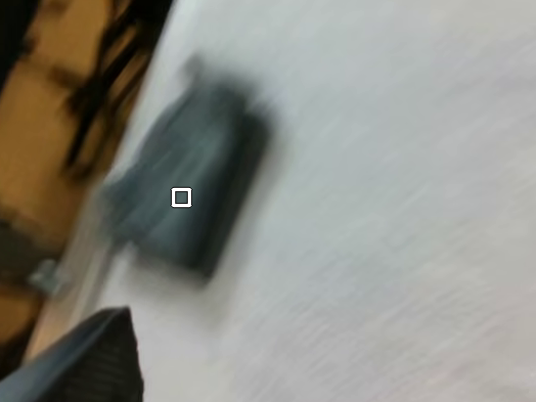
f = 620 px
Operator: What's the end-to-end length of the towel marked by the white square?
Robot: 18.9 cm
